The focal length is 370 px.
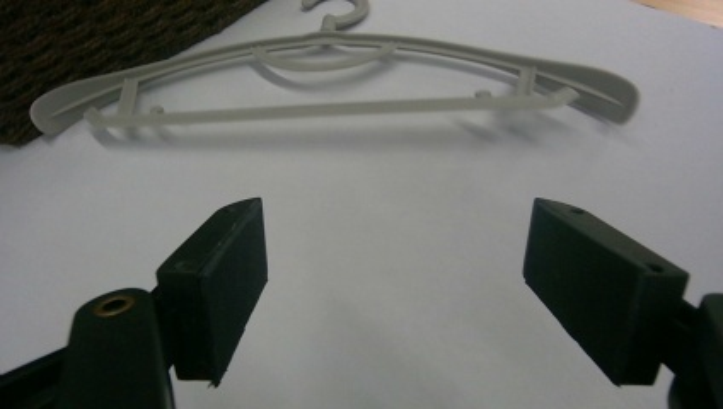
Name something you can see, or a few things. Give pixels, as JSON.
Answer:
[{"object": "hanger", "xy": [341, 106]}]

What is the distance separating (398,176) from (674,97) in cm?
20.5

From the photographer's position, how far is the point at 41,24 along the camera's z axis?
0.248m

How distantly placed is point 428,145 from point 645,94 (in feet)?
0.532

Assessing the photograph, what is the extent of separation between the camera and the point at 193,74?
0.310 meters

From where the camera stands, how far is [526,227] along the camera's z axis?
0.714 ft

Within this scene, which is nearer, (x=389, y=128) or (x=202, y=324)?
(x=202, y=324)

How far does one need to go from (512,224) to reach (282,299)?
0.140m

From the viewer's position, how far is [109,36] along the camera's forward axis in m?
0.280

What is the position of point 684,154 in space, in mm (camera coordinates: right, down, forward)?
(207, -32, 235)

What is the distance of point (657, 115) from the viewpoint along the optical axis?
0.830 feet

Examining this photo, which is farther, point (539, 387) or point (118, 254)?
point (118, 254)

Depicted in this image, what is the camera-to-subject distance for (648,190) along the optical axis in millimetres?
224

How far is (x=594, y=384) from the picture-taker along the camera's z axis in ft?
0.573

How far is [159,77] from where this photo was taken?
306mm

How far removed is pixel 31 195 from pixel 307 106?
203mm

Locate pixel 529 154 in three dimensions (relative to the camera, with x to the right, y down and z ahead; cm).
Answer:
(11.1, -3.3, 24.4)

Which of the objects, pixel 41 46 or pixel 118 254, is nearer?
pixel 118 254
